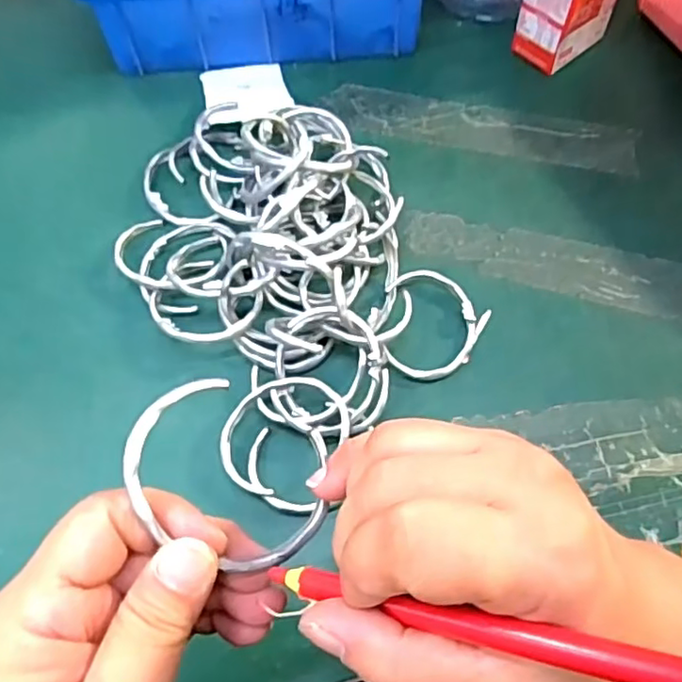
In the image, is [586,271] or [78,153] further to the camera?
[78,153]

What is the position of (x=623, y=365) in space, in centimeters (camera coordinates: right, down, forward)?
(16.6, 1.4, 35.5)

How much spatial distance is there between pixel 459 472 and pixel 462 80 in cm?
37.5

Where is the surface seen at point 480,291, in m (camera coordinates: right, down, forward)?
(0.086, -0.030, 0.374)

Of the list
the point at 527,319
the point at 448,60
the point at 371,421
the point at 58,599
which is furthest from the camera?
the point at 448,60

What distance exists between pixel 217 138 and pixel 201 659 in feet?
1.033

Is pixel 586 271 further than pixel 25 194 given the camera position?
No

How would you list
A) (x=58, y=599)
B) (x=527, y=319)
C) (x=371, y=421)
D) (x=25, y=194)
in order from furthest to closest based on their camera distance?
(x=25, y=194), (x=527, y=319), (x=371, y=421), (x=58, y=599)

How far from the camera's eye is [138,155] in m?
0.430

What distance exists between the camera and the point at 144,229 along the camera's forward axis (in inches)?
15.66

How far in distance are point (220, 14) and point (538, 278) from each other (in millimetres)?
277

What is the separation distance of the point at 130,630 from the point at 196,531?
0.031 metres

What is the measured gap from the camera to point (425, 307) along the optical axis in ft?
1.220

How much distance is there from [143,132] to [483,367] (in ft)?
0.937

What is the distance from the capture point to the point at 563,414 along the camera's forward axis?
0.340 metres

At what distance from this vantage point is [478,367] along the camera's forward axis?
35.5 centimetres

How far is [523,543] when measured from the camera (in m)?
0.146

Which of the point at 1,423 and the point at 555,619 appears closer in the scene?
the point at 555,619

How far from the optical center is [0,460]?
344mm

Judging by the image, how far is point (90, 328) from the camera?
376mm

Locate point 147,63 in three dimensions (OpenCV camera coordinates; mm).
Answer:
(-138, -199, 456)

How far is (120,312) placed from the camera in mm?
380

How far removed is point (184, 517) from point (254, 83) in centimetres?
35.5
